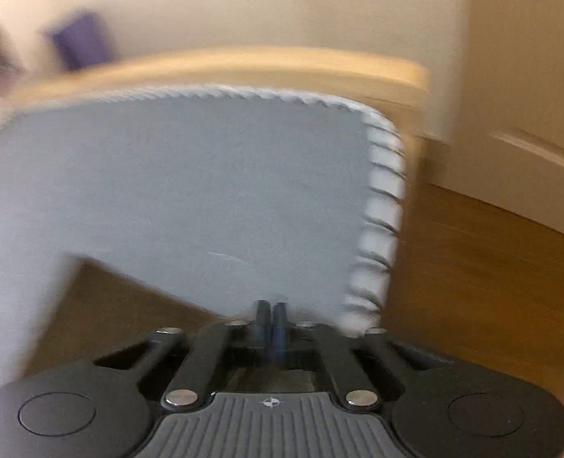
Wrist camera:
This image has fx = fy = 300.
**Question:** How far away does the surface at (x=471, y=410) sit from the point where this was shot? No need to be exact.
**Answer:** 5 cm

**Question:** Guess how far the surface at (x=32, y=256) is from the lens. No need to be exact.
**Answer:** 24 cm

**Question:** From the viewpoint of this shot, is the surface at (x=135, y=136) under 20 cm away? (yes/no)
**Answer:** No

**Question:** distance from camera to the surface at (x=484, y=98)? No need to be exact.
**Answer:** 69 cm

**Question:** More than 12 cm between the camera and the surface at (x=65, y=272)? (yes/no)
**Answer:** Yes

